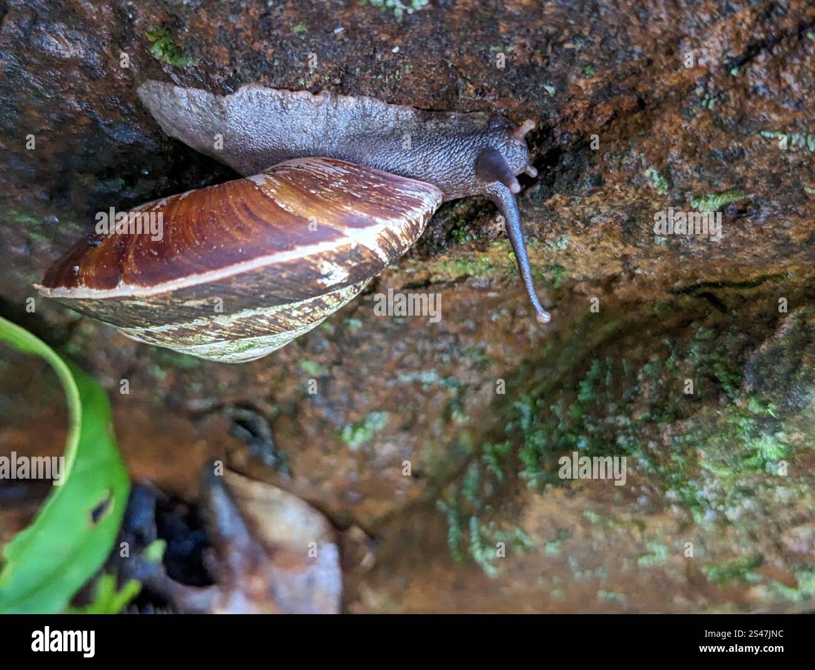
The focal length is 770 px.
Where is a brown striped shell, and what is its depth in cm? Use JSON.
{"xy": [246, 256], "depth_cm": 8.9}
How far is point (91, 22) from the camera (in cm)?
9.7
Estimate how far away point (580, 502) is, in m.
0.127
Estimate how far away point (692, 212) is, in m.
0.105
